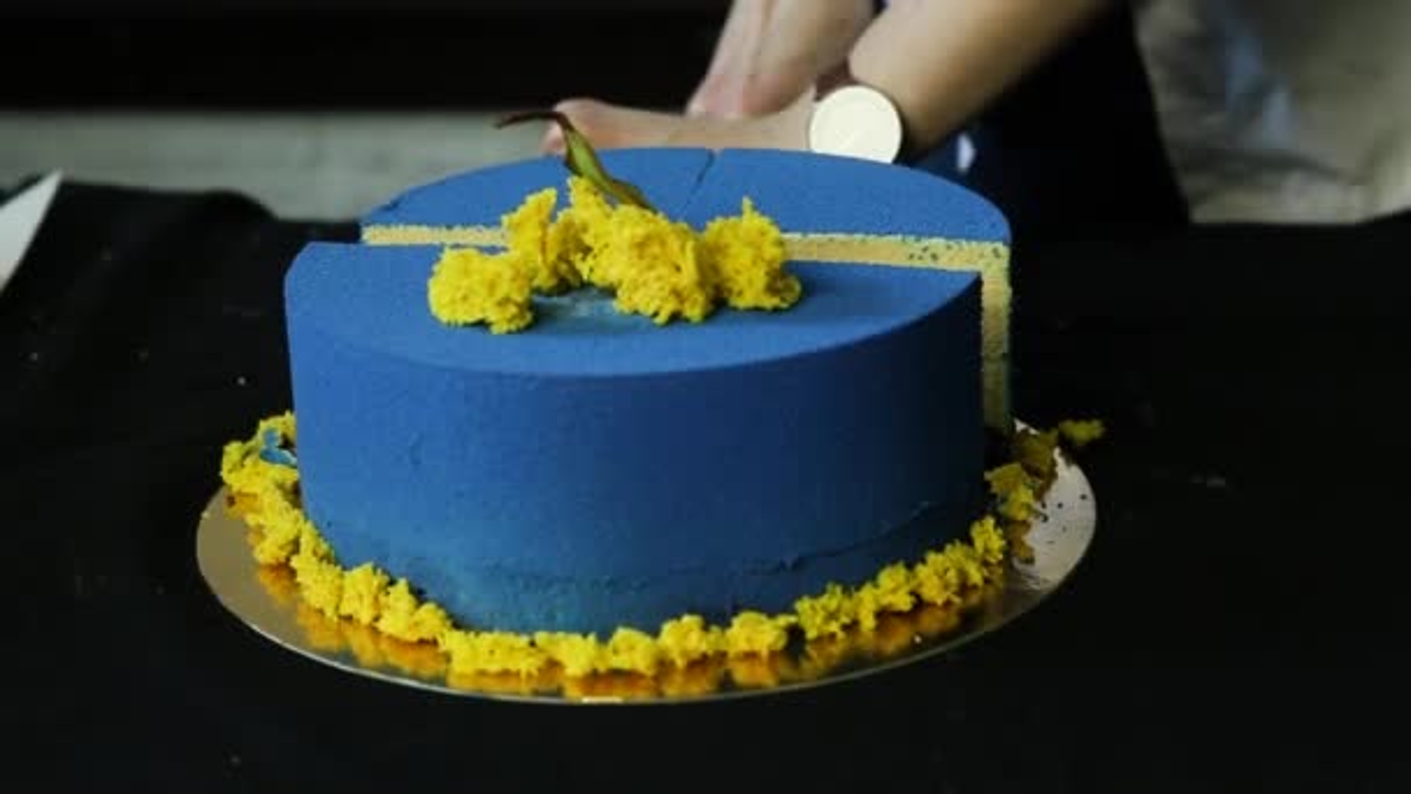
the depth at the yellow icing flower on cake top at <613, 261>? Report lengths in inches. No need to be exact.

36 in

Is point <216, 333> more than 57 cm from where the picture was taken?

yes

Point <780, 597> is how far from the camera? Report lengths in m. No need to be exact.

0.92 m

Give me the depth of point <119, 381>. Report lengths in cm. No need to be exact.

114 cm

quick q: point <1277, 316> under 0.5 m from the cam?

no

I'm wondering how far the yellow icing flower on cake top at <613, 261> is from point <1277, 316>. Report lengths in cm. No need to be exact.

32 cm

